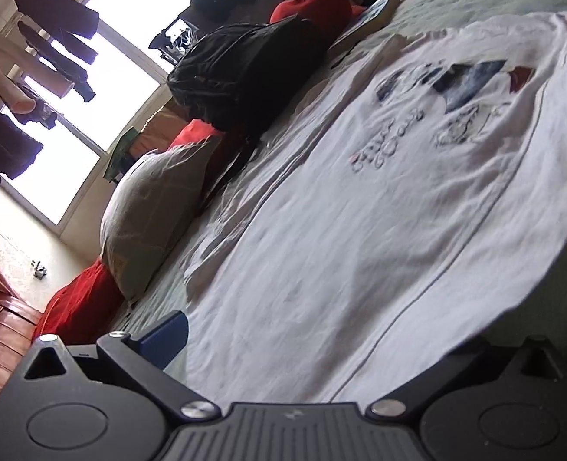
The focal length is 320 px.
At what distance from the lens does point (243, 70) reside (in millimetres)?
629

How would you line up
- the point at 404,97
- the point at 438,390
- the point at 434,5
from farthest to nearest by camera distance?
the point at 434,5 → the point at 404,97 → the point at 438,390

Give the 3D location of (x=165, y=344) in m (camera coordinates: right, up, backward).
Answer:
(-0.045, -0.043, -0.111)

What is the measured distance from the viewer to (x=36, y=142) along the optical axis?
1738 millimetres

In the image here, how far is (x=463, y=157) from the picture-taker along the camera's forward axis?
16.9cm

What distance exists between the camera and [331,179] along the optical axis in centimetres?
28.7

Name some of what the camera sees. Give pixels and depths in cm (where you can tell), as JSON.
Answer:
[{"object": "flat-lying white T-shirt", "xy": [362, 215], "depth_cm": 21.4}, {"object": "bright window", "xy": [123, 23]}]

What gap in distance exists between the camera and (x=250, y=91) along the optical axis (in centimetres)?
64.8

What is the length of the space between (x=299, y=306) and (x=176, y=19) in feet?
6.74

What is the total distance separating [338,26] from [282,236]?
0.89 meters

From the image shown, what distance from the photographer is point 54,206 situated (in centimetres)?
224.7

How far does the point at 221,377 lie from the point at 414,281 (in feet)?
0.50

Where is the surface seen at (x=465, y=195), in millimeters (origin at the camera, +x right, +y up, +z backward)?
(97, 19, -153)

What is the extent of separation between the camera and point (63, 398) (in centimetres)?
5.2

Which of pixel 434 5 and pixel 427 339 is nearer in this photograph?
pixel 427 339

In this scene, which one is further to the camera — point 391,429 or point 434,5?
point 434,5

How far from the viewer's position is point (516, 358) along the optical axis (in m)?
0.07

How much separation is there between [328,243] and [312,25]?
696mm
